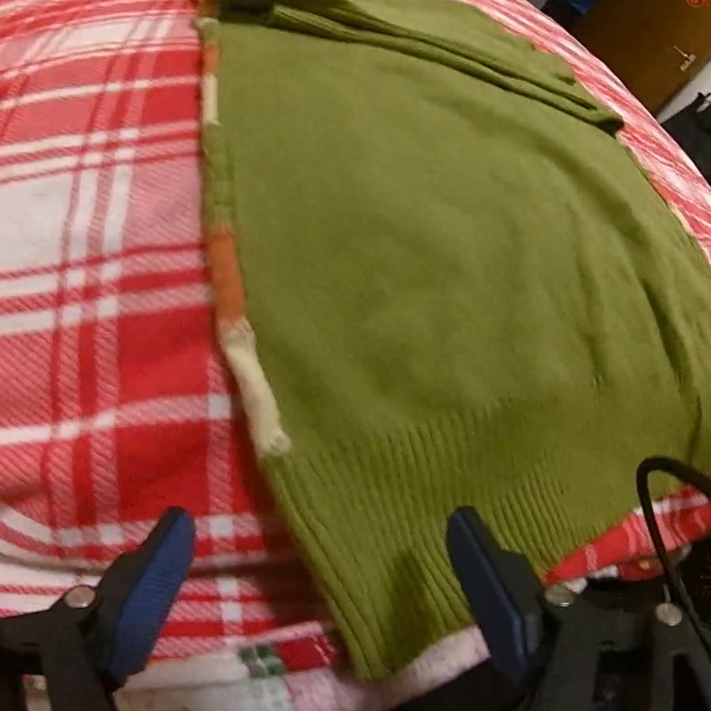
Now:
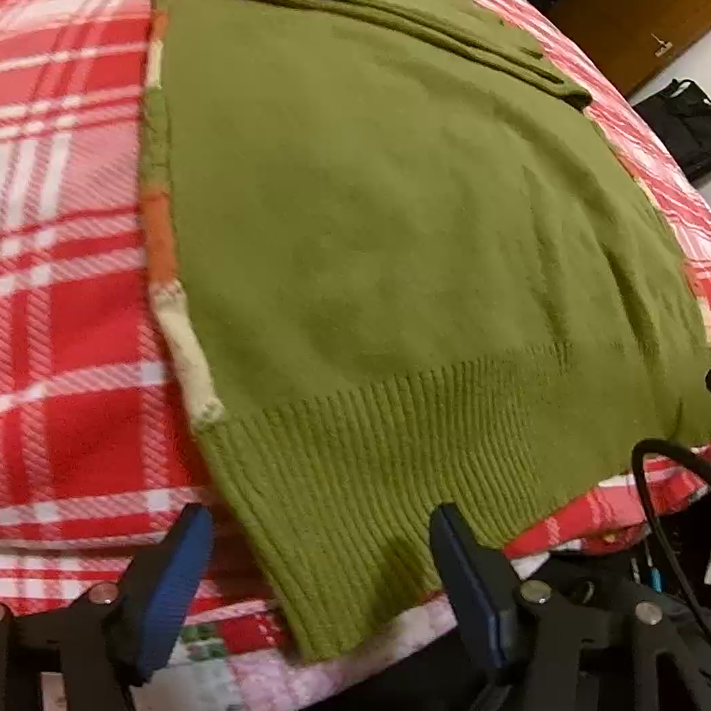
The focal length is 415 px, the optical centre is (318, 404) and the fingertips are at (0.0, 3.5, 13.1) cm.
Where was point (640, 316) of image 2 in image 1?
[675, 345]
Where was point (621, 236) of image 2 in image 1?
[656, 265]
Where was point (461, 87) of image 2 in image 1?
[500, 120]
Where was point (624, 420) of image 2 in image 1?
[659, 449]
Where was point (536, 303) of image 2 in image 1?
[577, 336]
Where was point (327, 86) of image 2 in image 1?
[374, 123]
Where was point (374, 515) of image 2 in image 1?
[426, 544]
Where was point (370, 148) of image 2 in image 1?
[418, 186]
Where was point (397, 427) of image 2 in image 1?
[450, 460]
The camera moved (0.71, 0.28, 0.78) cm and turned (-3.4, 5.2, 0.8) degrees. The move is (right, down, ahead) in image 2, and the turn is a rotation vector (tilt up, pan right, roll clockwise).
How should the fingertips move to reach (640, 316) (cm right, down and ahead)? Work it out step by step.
Match in image 1: (675, 345)
Lens distortion: too large to triangulate
Estimated depth ≈ 20.3 cm
Right of the camera ≈ 20.7 cm
Down from the camera ≈ -5.7 cm
Offset = (right, down, depth) − fingertips = (20.7, -5.7, 20.3) − (0.0, 3.5, 13.1) = (20.7, -9.2, 7.2) cm
Between the fingers? no
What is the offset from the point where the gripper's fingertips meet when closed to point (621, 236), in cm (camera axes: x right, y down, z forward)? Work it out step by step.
Match in image 1: (656, 265)
Lens distortion: too large to triangulate
Estimated depth ≈ 20.2 cm
Right of the camera ≈ 19.9 cm
Down from the camera ≈ -11.1 cm
Offset = (right, down, depth) − fingertips = (19.9, -11.1, 20.2) − (0.0, 3.5, 13.1) = (19.9, -14.6, 7.1) cm
Between the fingers? no
